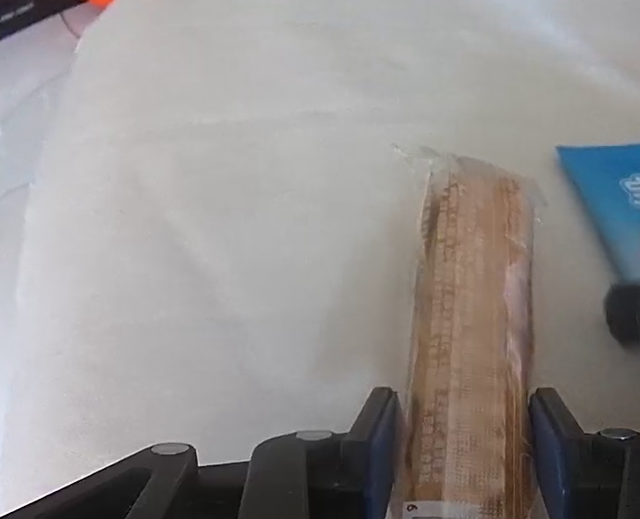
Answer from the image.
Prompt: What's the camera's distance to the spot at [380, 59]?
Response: roughly 31.3 cm

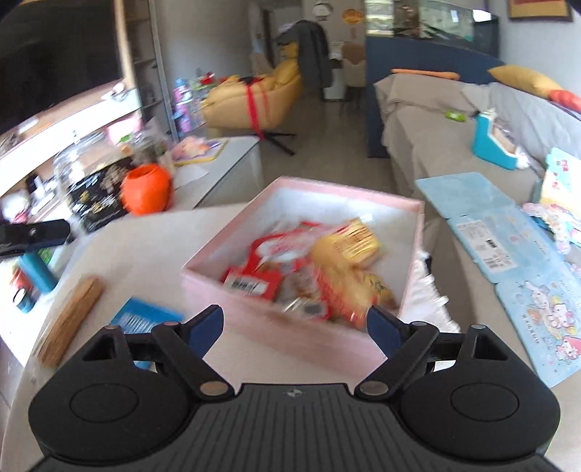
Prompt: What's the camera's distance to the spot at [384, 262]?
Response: roughly 27.8 cm

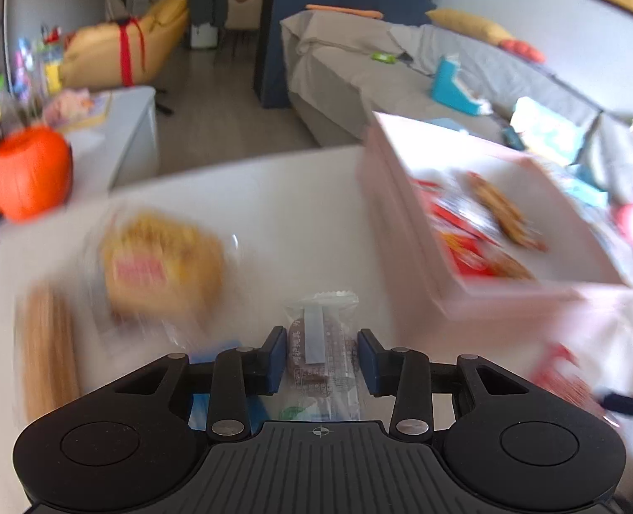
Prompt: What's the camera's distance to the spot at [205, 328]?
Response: roughly 16.7 cm

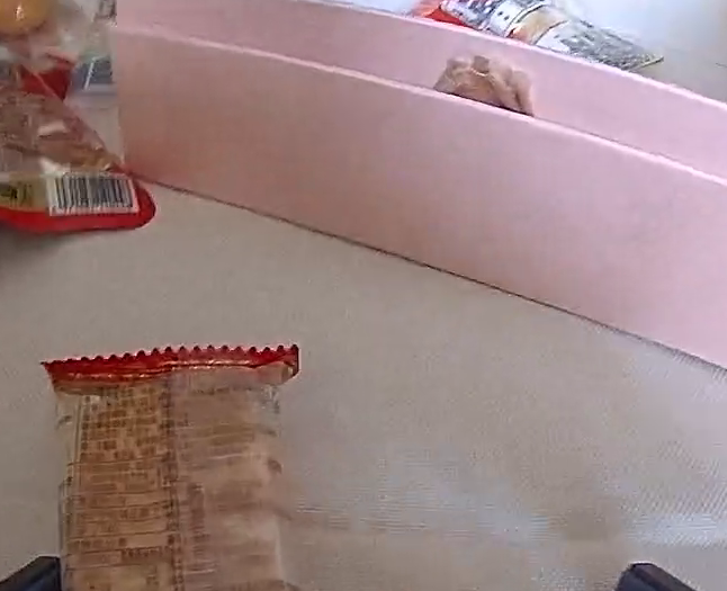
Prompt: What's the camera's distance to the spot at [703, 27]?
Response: roughly 33.2 cm

